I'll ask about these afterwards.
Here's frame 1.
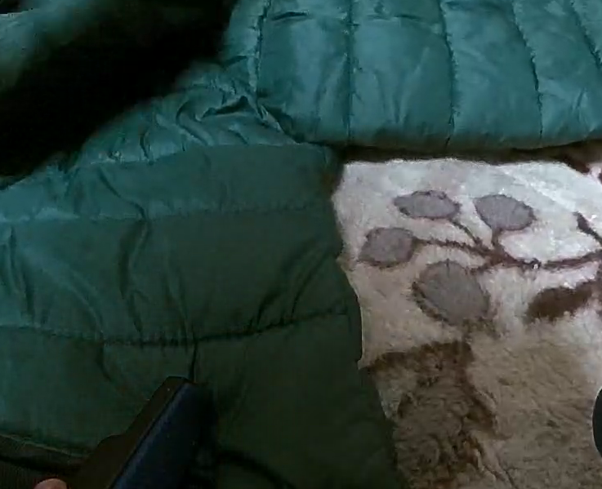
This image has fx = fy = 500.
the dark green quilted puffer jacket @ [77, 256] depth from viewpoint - 135 mm.
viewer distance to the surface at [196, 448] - 102 mm.
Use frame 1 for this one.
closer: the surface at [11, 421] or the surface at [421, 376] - The surface at [11, 421].
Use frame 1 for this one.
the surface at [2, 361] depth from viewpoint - 106 mm.
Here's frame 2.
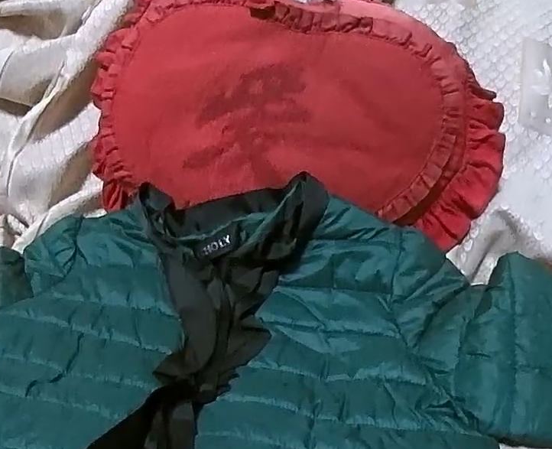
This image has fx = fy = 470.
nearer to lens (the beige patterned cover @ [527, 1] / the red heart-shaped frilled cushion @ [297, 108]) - The red heart-shaped frilled cushion.
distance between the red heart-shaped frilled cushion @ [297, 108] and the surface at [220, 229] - 133 mm.
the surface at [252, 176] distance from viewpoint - 446 mm.
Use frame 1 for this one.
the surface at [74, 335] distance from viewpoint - 113 mm.
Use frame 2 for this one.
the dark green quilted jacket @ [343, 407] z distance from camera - 310 mm.
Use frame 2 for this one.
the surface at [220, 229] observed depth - 444 mm.
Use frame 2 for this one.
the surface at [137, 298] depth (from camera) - 418 mm.
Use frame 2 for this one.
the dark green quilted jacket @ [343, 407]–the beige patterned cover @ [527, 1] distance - 565 mm.
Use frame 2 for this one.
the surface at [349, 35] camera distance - 424 mm.
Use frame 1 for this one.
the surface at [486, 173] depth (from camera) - 214 mm.
